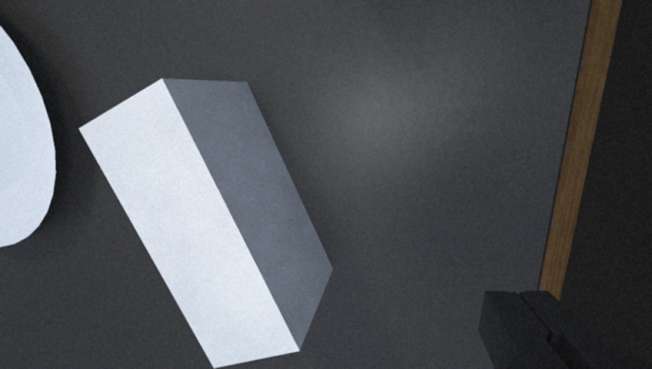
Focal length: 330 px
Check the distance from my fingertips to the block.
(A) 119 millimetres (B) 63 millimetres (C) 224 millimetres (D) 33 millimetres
(A) 119 millimetres

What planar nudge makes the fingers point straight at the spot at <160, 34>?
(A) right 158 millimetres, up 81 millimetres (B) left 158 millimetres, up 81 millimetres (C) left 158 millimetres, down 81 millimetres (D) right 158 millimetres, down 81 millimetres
(B) left 158 millimetres, up 81 millimetres

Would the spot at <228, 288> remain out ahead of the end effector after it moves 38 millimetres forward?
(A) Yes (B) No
(A) Yes

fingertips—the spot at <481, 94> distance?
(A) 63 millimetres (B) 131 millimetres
(B) 131 millimetres

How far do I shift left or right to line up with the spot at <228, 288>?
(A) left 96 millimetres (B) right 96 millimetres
(A) left 96 millimetres

